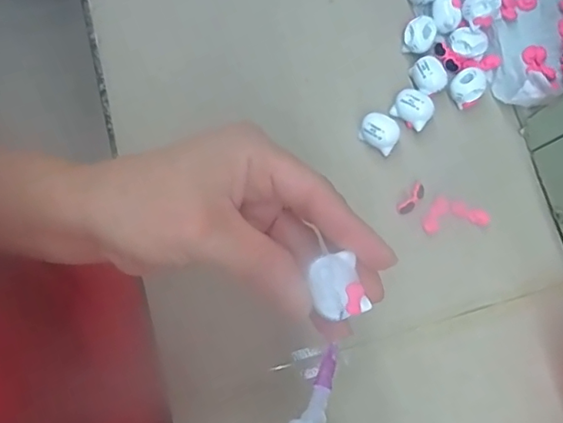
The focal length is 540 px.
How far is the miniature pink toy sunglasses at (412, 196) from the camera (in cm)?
35.0
